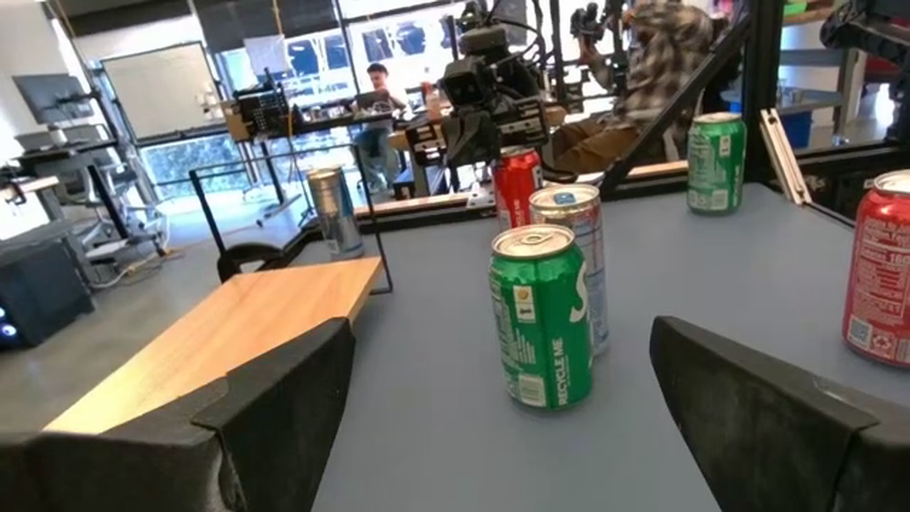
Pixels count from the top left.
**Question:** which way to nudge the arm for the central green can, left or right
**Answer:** Right

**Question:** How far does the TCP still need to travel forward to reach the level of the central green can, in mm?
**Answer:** 169 millimeters

